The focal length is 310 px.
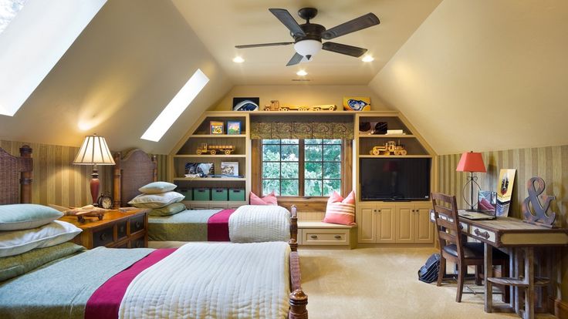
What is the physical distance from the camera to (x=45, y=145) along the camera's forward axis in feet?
8.60

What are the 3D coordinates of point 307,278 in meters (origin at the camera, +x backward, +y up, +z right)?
(-3.60, -1.39, 0.27)

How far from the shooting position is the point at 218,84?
460cm

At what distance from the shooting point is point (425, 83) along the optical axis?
11.8 feet

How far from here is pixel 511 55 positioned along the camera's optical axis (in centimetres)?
233

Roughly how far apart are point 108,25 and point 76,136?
4.12ft

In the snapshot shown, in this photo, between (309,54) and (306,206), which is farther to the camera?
(306,206)

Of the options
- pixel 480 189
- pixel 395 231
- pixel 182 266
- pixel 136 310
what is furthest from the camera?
pixel 395 231

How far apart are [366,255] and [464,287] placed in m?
1.38

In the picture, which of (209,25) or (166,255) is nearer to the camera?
(166,255)

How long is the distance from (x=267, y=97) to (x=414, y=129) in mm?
2434

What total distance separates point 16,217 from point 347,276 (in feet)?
10.3

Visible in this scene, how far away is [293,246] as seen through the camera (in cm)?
270

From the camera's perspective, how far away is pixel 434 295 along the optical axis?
10.3 ft

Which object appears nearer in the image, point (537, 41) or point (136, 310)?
point (136, 310)

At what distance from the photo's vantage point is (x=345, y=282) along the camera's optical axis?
11.4ft

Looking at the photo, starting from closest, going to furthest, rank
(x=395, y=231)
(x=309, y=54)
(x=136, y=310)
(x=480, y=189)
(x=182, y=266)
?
(x=136, y=310) < (x=182, y=266) < (x=309, y=54) < (x=480, y=189) < (x=395, y=231)

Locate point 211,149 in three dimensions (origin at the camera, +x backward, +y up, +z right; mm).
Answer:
(-5145, 161, -1214)

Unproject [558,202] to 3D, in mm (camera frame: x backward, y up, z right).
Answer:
(-2695, -374, 2394)

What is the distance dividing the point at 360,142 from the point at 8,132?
440cm

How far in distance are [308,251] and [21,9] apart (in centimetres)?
409

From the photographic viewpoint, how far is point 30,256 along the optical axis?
5.74 feet

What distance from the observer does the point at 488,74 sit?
105 inches
